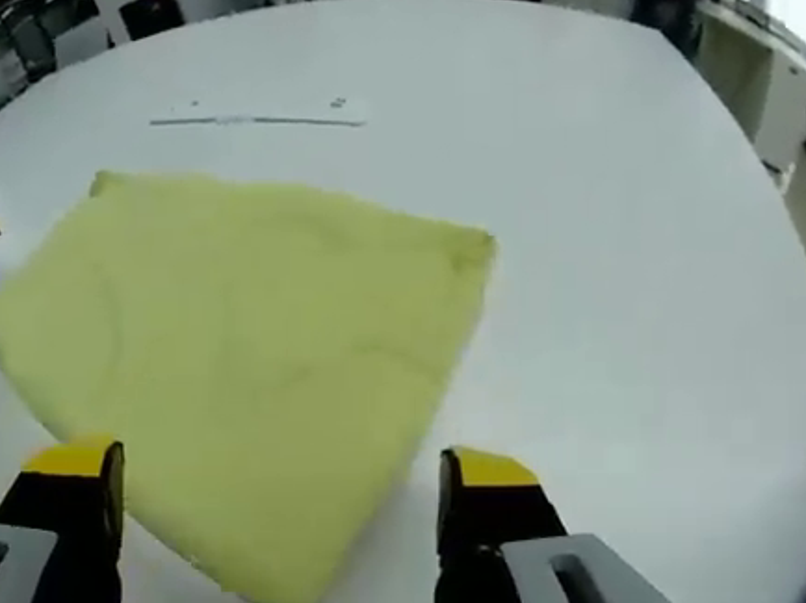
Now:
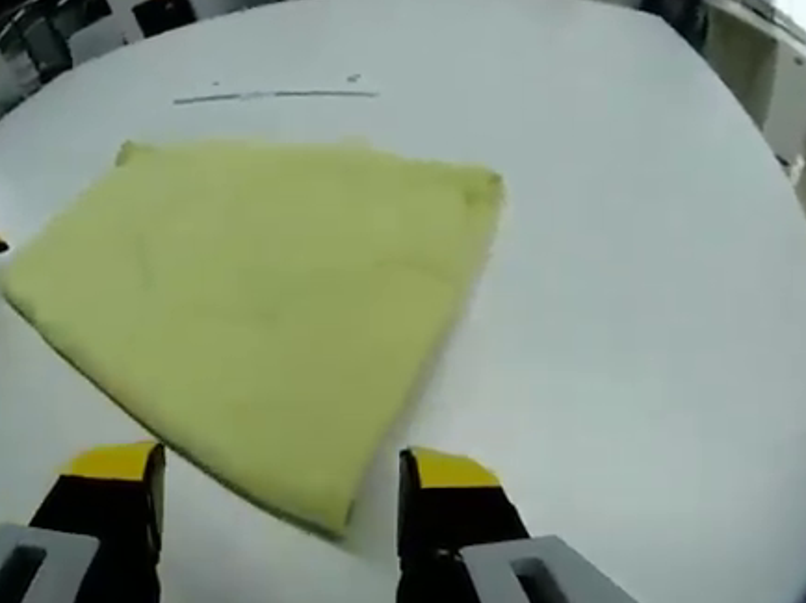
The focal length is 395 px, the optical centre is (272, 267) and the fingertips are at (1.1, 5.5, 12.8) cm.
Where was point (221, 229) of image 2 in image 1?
[192, 288]
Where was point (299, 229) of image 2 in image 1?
[274, 295]
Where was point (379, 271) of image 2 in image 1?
[356, 352]
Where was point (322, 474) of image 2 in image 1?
[295, 558]
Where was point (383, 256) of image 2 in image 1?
[361, 333]
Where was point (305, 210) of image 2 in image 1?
[280, 271]
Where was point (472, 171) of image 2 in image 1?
[462, 231]
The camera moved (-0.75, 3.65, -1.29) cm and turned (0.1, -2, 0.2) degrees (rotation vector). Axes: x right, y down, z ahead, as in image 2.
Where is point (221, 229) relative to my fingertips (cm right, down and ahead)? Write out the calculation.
Same point in image 1: (192, 288)
Lens distortion: small
Corrected for the turn = (192, 288) rotated by (-0.1, 2, -0.2) degrees = (206, 289)
Parallax in y = 289 - 229 = 60 px
Pixels from centre = 289 - 267 = 22 px
Depth = (focal length × move down - pixels from centre × move ahead) / parallax = (395 × 3.65 - 22 × (-1.29)) / 60 = (1441.75 - (-28.38)) / 60 = 1470.13 / 60 = 24.5 cm
Right of the camera = (x - centre x) × depth / focal length = (221 - 272) × 24.5 / 395 = -3.2 cm
Down from the camera = (y - centre y) × depth / focal length = (229 - 267) × 24.5 / 395 = -2.4 cm
From the fingertips = (right, down, depth) - fingertips = (-3.2, -2.4, 24.5) - (1.1, 5.5, 12.8) = (-4.3, -7.9, 11.7) cm
If I closed now, would that point be between the fingertips? no
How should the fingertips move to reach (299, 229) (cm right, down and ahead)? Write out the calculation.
Same point in image 1: (274, 295)
Lens distortion: small
Corrected for the turn = (274, 295) rotated by (-0.1, 2, -0.2) degrees = (288, 296)
Parallax in y = 296 - 229 = 67 px
Pixels from centre = 296 - 267 = 29 px
Depth = (focal length × move down - pixels from centre × move ahead) / parallax = (395 × 3.65 - 29 × (-1.29)) / 67 = (1441.75 - (-37.41)) / 67 = 1479.16 / 67 = 22.1 cm
Right of the camera = (x - centre x) × depth / focal length = (299 - 272) × 22.1 / 395 = 1.5 cm
Down from the camera = (y - centre y) × depth / focal length = (229 - 267) × 22.1 / 395 = -2.1 cm
From the fingertips = (right, down, depth) - fingertips = (1.5, -2.1, 22.1) - (1.1, 5.5, 12.8) = (0.4, -7.6, 9.3) cm
If I closed now, would that point be between the fingertips? no
